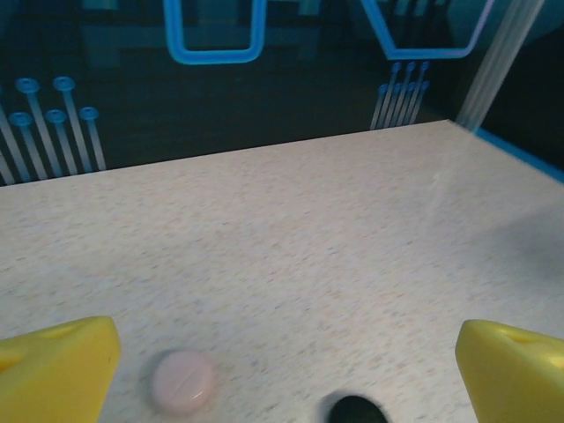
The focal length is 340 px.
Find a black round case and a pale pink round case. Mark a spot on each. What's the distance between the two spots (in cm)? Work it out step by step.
Black round case: at (357, 410), depth: about 26.2 cm
Pale pink round case: at (183, 382), depth: about 26.1 cm
Gap in the image plane: about 13.5 cm
Depth gap = 26.2 - 26.1 = 0.1 cm
Distance = sqrt(gap in the image plane^2 + depth gap^2) = sqrt(13.5^2 + 0.1^2) = 13.5 cm
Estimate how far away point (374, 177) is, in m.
0.557
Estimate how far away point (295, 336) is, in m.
0.322
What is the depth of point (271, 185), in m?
0.508
